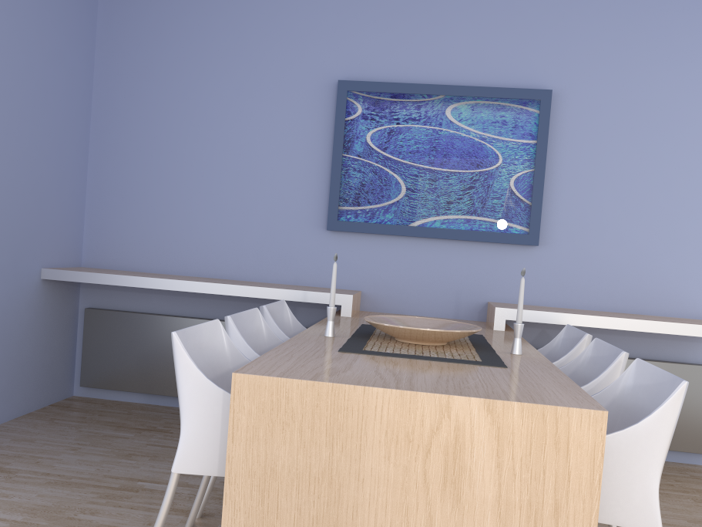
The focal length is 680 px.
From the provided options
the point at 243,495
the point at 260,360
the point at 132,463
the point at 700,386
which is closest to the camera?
the point at 243,495

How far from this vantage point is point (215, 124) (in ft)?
14.1

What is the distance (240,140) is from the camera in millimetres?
4267

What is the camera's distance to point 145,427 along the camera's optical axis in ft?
12.5

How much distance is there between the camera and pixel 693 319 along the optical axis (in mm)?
3913

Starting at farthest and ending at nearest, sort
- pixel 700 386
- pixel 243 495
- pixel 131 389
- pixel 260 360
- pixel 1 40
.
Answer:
pixel 131 389, pixel 700 386, pixel 1 40, pixel 260 360, pixel 243 495

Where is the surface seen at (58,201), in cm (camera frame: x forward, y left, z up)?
(407, 175, 37)

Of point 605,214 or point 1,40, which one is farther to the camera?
point 605,214

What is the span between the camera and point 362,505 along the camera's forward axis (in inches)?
72.6

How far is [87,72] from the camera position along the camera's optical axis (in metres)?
4.29

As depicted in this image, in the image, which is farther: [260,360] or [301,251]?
[301,251]

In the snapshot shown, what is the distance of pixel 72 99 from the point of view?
13.6ft

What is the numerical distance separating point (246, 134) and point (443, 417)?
2875mm

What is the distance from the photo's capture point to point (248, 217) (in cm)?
427

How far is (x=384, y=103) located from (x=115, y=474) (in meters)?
2.51

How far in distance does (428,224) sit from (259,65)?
4.72 feet

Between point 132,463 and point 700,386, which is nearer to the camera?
point 132,463

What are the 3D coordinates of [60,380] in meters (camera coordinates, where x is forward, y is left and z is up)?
(4.23, 1.82, -0.73)

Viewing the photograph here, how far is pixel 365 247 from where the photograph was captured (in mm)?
4186

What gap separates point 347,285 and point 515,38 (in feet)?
5.81

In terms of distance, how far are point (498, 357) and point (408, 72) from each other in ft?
7.15

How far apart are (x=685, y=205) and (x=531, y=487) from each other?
2.78 m

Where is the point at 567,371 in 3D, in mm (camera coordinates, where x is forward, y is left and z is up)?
(2939, -929, -463)
